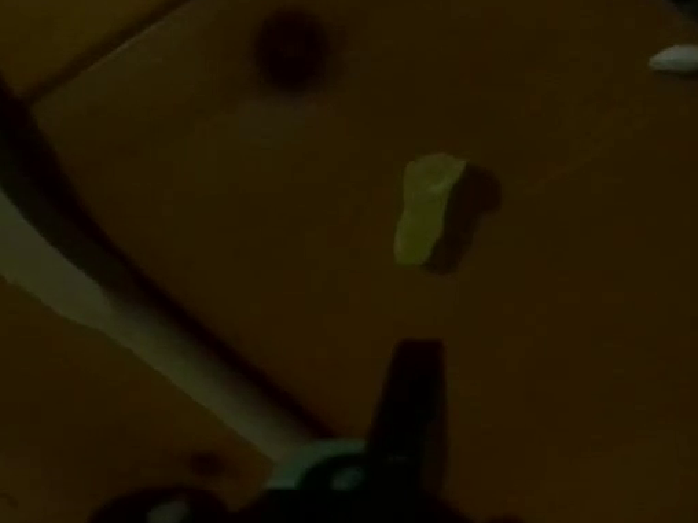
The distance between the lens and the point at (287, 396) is 27 centimetres.
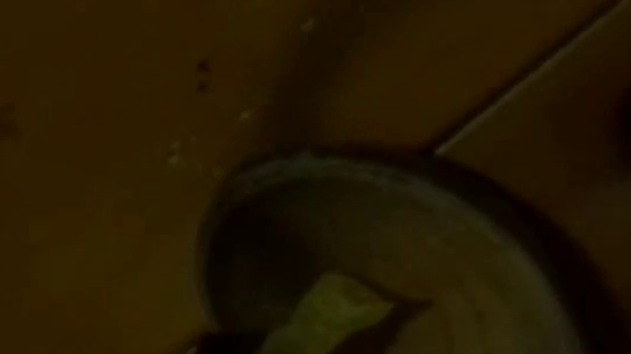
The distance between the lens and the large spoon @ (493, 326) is 16 centimetres.
